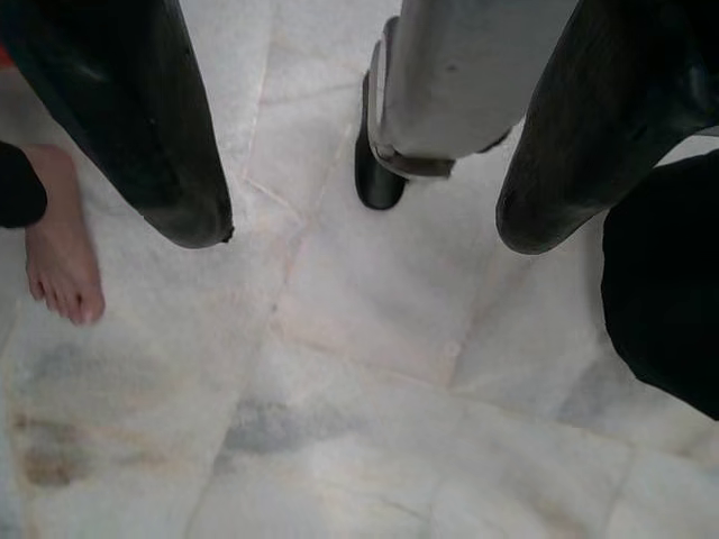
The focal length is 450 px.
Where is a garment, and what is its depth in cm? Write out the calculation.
Pixel: (24, 197)
Opposite edges: (23, 153), (23, 226)
Apparent span = 226 - 153 = 73 px
Physical span ~ 7.6 cm
Depth = focal length * physical span / apparent span = 450 * 7.6 / 73 = 46.8 cm
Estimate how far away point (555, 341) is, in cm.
64.5
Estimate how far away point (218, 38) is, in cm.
57.8
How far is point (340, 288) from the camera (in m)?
0.625
